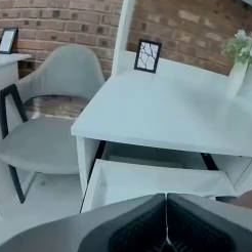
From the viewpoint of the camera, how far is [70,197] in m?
0.93

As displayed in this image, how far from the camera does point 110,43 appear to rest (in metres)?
0.78

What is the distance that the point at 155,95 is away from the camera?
450 mm

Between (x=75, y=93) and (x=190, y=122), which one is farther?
(x=75, y=93)

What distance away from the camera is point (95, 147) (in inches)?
16.58

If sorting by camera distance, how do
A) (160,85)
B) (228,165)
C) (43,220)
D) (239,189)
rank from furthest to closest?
1. (43,220)
2. (160,85)
3. (228,165)
4. (239,189)

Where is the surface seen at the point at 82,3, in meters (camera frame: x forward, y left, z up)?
(0.680, 0.251, 0.615)

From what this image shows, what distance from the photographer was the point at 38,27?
754 millimetres

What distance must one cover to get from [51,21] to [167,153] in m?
0.89

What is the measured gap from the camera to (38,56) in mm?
841

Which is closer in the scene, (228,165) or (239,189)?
(239,189)

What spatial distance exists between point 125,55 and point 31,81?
0.50 metres

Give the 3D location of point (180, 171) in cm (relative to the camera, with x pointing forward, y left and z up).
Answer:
(36.6, -13.5, -11.7)

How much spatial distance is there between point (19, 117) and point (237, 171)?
0.99 metres

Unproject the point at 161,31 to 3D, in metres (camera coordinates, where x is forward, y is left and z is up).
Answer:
(0.713, -0.165, 0.495)

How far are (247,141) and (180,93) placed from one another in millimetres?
285

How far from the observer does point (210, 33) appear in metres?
0.68

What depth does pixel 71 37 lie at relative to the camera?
0.78 metres

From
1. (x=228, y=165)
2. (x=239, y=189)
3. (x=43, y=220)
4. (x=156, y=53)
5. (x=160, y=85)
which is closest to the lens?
(x=239, y=189)

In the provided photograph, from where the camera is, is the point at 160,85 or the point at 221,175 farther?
the point at 160,85

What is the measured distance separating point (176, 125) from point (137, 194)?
8.30 inches

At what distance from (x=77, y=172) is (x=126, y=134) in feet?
1.42

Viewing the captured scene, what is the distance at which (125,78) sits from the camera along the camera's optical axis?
0.56 metres
